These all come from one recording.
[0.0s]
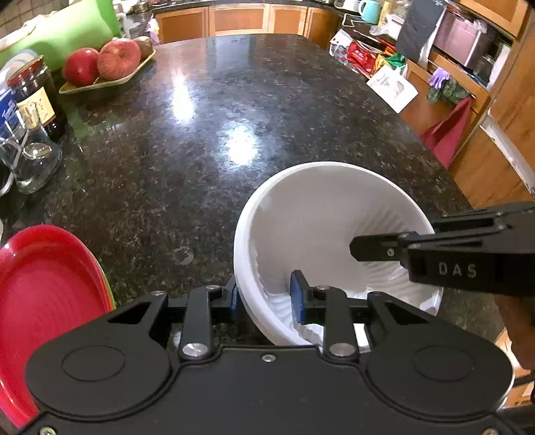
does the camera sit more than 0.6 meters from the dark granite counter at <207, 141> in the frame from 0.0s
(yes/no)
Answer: no
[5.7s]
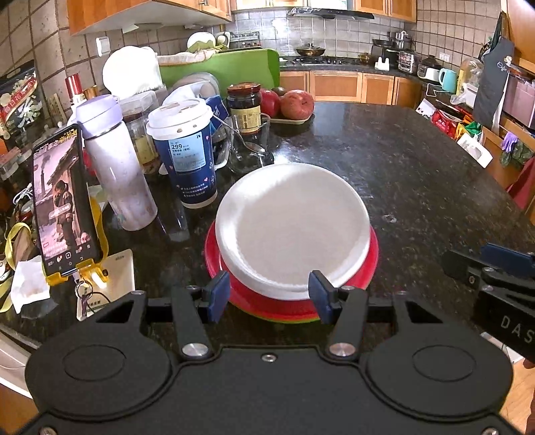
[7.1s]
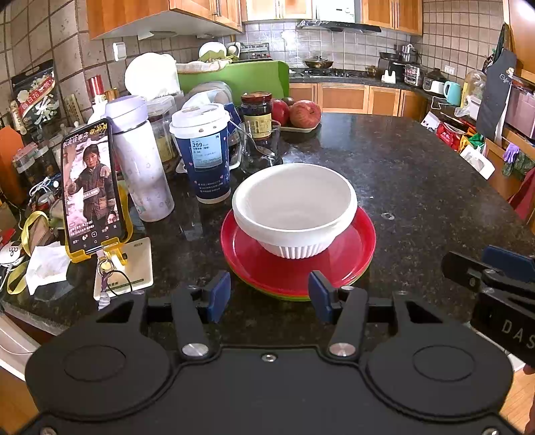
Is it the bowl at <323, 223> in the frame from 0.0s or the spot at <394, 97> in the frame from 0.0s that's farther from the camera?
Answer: the spot at <394, 97> in the frame from 0.0s
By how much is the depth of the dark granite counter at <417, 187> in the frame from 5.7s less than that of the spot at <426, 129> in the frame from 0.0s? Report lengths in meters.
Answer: 0.884 meters
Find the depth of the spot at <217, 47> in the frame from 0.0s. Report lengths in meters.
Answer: 0.428 meters
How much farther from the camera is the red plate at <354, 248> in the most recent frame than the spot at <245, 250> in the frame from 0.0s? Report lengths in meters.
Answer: 0.178 meters
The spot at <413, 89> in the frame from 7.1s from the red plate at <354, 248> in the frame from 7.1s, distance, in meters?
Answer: 2.788 meters
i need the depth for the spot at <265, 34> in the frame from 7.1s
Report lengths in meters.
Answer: 2.440 meters
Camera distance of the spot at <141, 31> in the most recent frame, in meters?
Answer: 0.748 meters
